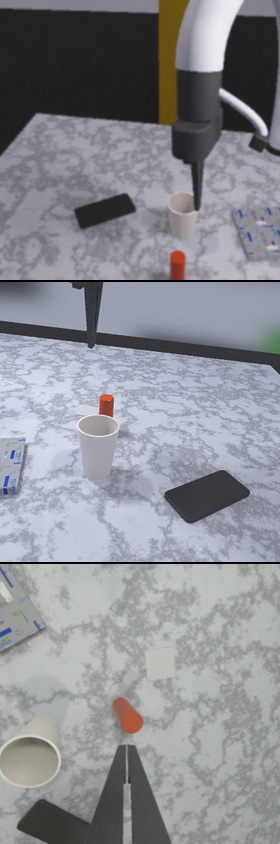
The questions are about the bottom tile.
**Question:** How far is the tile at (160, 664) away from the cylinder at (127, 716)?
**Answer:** 12.9 centimetres

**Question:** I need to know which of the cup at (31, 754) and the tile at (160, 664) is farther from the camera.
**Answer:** the tile

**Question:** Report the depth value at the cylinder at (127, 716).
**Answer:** 27.6 centimetres

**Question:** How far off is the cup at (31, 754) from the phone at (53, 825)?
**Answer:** 16.8 centimetres

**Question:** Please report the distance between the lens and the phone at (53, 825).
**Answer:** 38.0 centimetres

